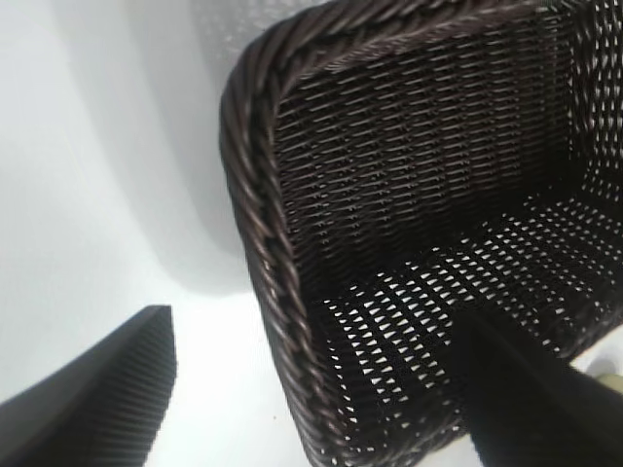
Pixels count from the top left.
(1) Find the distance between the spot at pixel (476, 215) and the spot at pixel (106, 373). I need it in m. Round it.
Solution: 0.26 metres
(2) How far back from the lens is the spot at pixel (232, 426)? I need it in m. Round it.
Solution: 0.29 metres
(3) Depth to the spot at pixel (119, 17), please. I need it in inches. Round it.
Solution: 8 inches
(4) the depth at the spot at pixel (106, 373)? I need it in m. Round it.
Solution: 0.08 metres
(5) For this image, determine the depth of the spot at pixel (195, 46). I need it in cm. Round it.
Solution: 22 centimetres
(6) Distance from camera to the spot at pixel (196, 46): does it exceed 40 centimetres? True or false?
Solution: false
